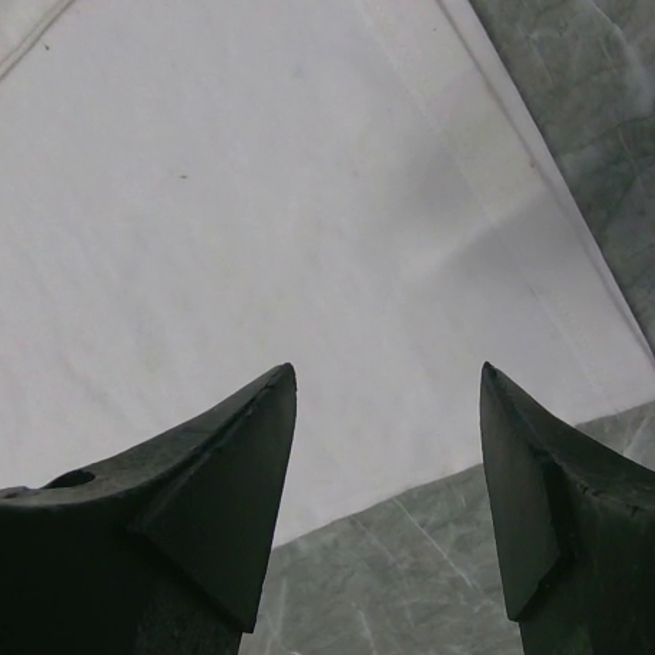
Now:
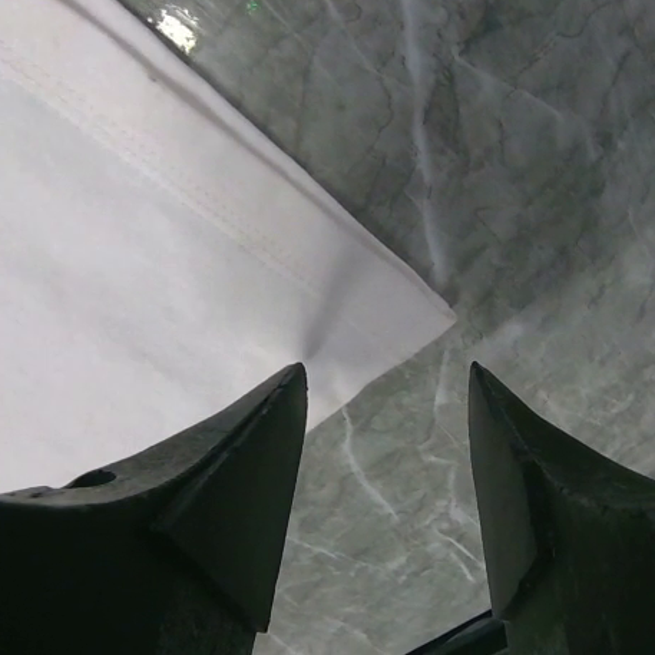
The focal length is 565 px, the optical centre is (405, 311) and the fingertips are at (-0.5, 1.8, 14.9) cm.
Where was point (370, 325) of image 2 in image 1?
[597, 377]
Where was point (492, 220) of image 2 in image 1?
out of view
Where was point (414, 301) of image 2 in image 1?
[641, 367]
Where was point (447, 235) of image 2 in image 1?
out of view
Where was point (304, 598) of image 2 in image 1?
[422, 620]
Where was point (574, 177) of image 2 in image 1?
out of view
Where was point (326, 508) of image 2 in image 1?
[486, 531]
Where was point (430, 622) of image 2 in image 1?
out of view
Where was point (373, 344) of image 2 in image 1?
[595, 393]
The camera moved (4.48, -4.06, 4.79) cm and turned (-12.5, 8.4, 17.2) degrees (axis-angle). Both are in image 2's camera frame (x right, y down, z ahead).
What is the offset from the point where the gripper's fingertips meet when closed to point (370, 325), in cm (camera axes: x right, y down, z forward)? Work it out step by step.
In image 1: (597, 377)
Lens distortion: small
With the camera's turn undone = (597, 377) rotated by (12.5, -8.4, -17.2) degrees = (503, 209)
Parallax in x = 503 - 370 = 133 px
Pixels from centre = 503 - 405 = 98 px
Depth = (focal length × move right - pixels from centre × move ahead) / parallax = (565 × 4.48 - 98 × 4.79) / 133 = (2531.2 - 469.42) / 133 = 2061.78 / 133 = 15.5 cm
Right of the camera = (x - centre x) × depth / focal length = (370 - 405) × 15.5 / 565 = -1.0 cm
Down from the camera = (y - centre y) × depth / focal length = (325 - 311) × 15.5 / 565 = 0.4 cm
From the fingertips = (right, down, depth) - fingertips = (-1.0, 0.4, 15.5) - (-0.5, 1.8, 14.9) = (-0.5, -1.4, 0.6) cm
Would the fingertips close on that exact spot? maybe
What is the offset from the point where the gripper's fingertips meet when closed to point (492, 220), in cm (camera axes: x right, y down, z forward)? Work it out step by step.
In image 1: out of view, so can't triangulate
Depth ≈ 13.9 cm
Right of the camera = (x - centre x) × depth / focal length = (492 - 405) × 13.9 / 565 = 2.1 cm
Down from the camera = (y - centre y) × depth / focal length = (220 - 311) × 13.9 / 565 = -2.2 cm
From the fingertips = (right, down, depth) - fingertips = (2.1, -2.2, 13.9) - (-0.5, 1.8, 14.9) = (2.6, -4.0, -1.0) cm
Would the fingertips close on that exact spot? no
